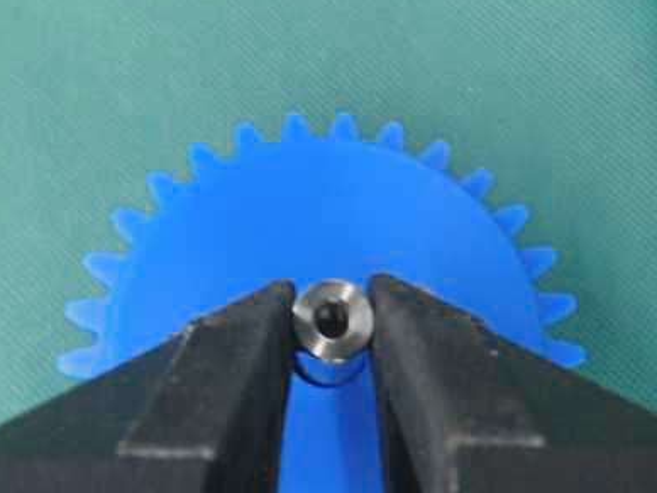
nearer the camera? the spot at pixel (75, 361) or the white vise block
I can't tell, because I don't see any white vise block.

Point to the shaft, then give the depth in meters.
(332, 317), 0.160 m

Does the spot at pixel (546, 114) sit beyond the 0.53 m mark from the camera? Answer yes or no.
No

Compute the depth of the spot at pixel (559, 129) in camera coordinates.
Around 0.215 m

